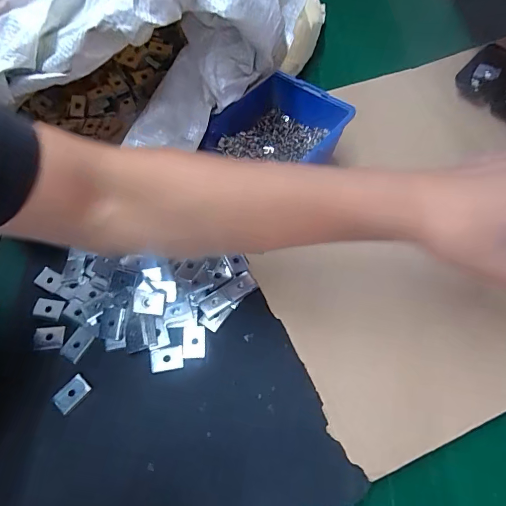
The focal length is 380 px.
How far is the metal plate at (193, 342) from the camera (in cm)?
33.7
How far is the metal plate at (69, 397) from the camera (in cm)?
32.1
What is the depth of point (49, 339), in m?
0.345
